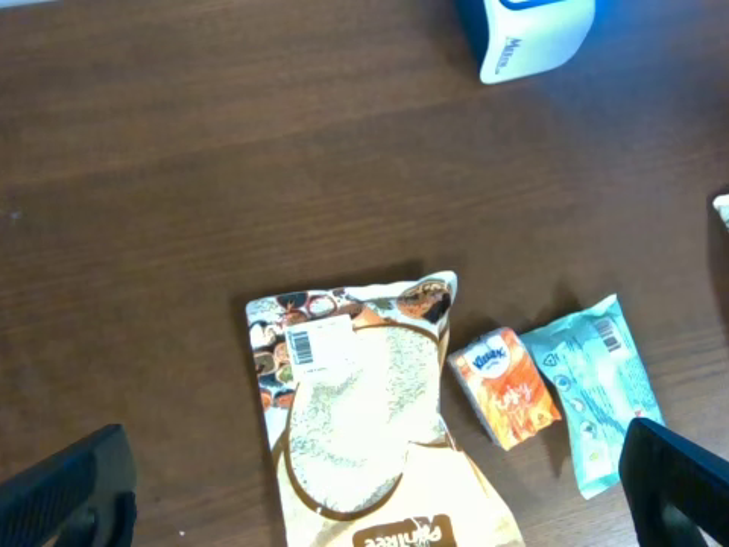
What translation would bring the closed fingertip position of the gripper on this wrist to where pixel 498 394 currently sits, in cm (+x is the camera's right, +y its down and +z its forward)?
(9.2, 5.1, 24.7)

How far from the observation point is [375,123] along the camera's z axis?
1.324ft

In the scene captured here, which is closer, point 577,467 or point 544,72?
point 577,467

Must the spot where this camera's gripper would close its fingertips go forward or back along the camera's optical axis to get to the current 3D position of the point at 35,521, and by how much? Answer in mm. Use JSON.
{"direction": "back", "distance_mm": 25}

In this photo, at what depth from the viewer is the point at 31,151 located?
1.249 ft

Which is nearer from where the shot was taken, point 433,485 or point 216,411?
point 433,485

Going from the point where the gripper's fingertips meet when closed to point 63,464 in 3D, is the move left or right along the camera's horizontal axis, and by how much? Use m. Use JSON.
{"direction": "left", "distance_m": 0.049}

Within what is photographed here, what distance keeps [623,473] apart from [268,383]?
0.947 ft

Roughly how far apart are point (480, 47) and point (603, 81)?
4.87 inches

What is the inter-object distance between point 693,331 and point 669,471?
0.38 meters

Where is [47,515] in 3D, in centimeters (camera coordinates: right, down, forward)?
(-4.6, 3.5, 7.3)

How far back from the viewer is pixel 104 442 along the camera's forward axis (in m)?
0.09

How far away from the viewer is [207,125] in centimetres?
39.4

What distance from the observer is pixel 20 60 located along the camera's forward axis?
39.2 cm

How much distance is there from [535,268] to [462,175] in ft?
0.31

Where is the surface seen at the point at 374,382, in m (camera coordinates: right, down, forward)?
(0.007, 0.077, 0.348)

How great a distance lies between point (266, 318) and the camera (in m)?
0.36

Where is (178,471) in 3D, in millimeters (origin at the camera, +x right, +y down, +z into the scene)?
(-130, 139, 348)

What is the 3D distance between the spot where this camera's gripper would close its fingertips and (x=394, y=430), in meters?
0.26

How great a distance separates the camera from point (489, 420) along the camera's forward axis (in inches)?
13.44

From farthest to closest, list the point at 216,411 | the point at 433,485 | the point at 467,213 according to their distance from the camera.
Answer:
the point at 467,213 > the point at 216,411 > the point at 433,485

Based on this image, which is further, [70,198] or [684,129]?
[684,129]

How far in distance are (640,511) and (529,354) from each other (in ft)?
0.92

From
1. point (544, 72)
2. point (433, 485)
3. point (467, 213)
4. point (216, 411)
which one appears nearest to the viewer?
point (433, 485)

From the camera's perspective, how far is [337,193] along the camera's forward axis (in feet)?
1.28

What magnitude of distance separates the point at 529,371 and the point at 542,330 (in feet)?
0.13

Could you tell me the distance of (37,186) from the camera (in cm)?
37.6
